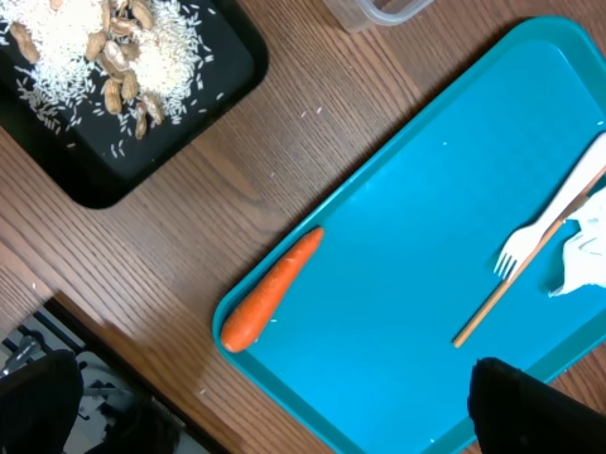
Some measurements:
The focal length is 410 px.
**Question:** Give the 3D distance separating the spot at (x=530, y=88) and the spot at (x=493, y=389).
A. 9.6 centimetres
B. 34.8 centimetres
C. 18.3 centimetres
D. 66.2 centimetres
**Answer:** B

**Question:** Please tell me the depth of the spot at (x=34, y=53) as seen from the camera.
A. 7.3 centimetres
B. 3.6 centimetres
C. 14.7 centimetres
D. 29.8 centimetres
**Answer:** D

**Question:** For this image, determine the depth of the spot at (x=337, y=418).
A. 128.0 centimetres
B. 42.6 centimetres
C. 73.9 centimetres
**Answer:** B

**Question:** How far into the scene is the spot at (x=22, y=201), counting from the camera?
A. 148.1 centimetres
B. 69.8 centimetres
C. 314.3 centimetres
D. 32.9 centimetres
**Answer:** D

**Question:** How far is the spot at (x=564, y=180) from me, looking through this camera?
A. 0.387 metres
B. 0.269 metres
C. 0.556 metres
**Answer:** A

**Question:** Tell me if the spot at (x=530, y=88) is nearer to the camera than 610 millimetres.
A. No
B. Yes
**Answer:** B

